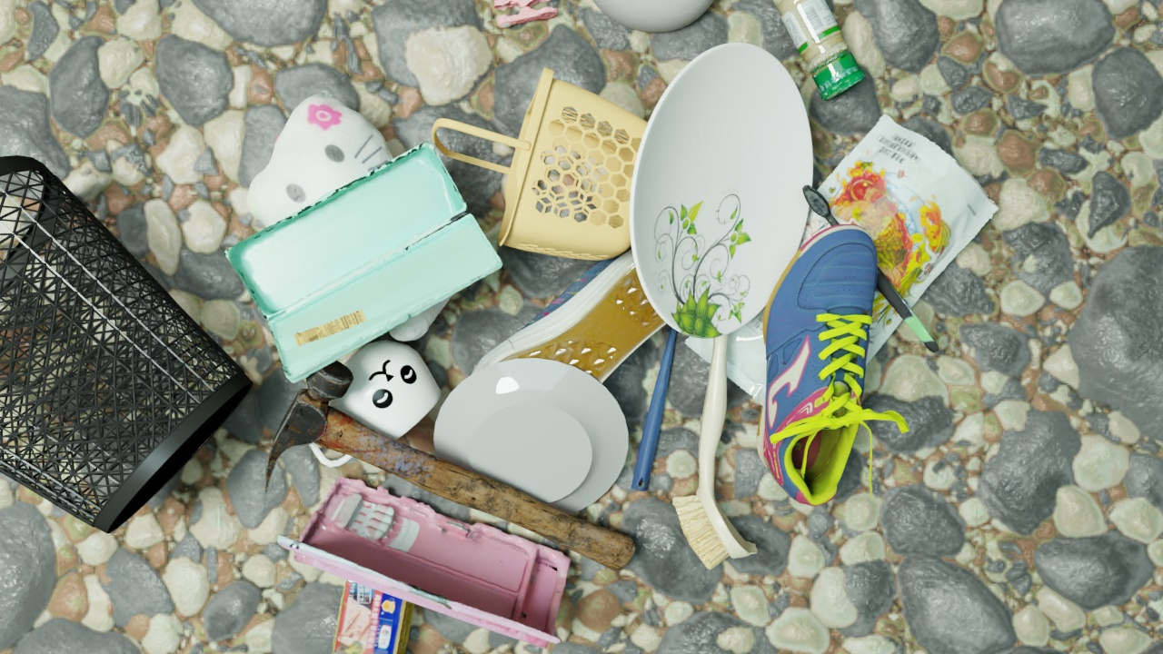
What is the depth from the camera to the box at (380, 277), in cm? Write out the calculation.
Edges: (263, 316), (465, 203)
Real size parallel to the image plane ≈ 18.4 cm
Size in pixels = √((465 - 263)² + (316 - 203)²) = 231 px
Focal length ≈ 830 px
Depth = focal length · real size / size in pixels = 830 · 18.4 / 231 = 66.1 cm
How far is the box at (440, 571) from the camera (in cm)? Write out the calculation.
Edges: (276, 540), (559, 640)
Real size parallel to the image plane ≈ 25.3 cm
Size in pixels = √((559 - 276)² + (640 - 540)²) = 300 px
Depth = focal length · real size / size in pixels = 830 · 25.3 / 300 = 70.0 cm
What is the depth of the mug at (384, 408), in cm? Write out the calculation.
Edges: (309, 446), (428, 367)
Real size parallel to the image plane ≈ 12.3 cm
Size in pixels = √((428 - 309)² + (446 - 367)²) = 143 px
Depth = focal length · real size / size in pixels = 830 · 12.3 / 143 = 71.4 cm
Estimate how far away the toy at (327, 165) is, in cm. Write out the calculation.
Edges: (272, 147), (448, 298)
Real size parallel to the image plane ≈ 20.2 cm
Size in pixels = √((448 - 272)² + (298 - 147)²) = 232 px
Depth = focal length · real size / size in pixels = 830 · 20.2 / 232 = 72.3 cm
